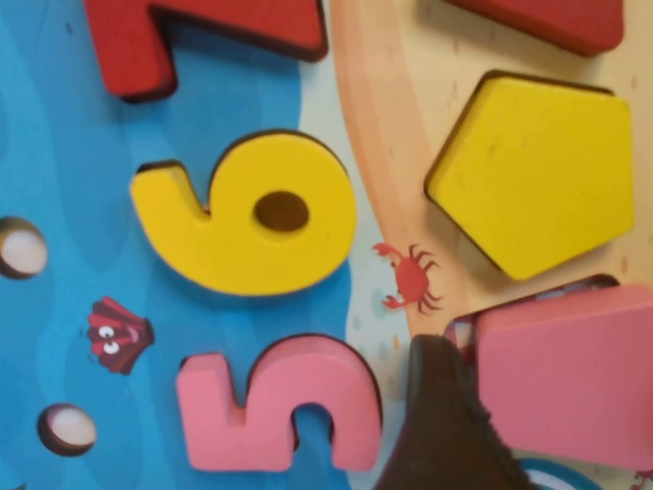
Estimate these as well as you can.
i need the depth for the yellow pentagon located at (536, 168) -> 0.107 meters from the camera.
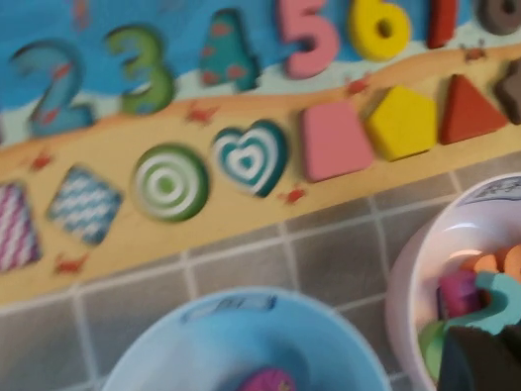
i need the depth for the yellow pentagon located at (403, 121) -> 0.285 meters from the camera.
